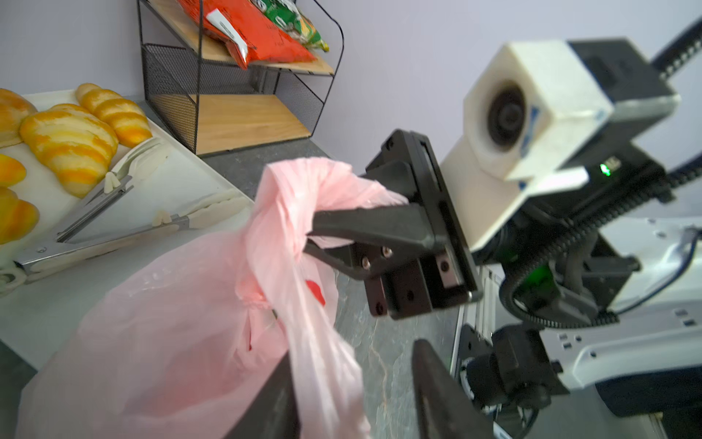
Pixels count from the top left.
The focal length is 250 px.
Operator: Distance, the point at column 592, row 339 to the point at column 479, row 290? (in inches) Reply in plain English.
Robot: The actual distance between the point at column 592, row 339 and the point at column 479, row 290 is close to 11.5 inches.
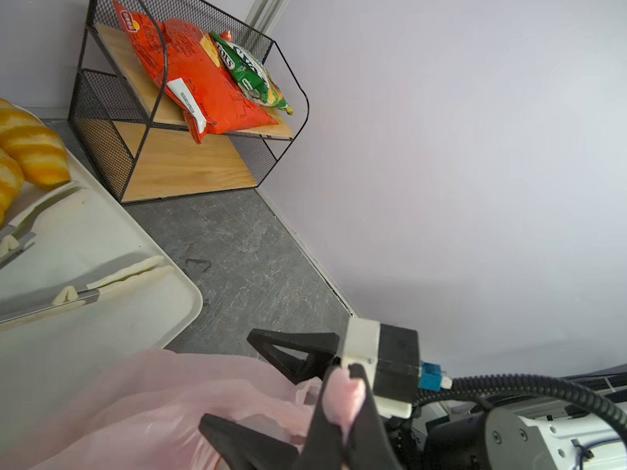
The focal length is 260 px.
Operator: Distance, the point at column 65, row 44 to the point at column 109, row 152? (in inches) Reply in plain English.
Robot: The actual distance between the point at column 65, row 44 and the point at column 109, row 152 is close to 6.2 inches.
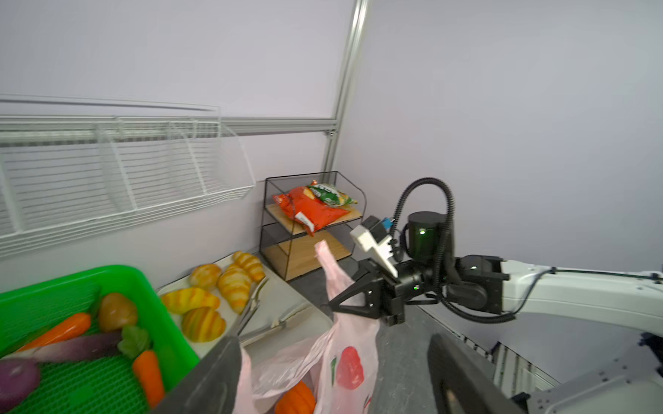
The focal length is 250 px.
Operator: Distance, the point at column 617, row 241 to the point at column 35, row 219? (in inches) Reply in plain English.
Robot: The actual distance between the point at column 617, row 241 and the point at column 35, row 219 is close to 44.5 inches.
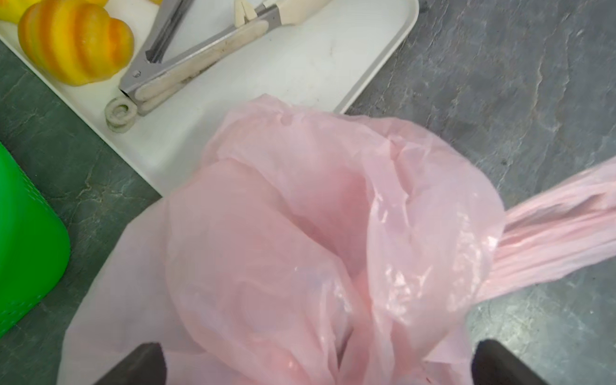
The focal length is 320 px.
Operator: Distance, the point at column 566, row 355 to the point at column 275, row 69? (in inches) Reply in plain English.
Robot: The actual distance between the point at column 566, row 355 and the point at column 275, row 69 is close to 11.8 inches.
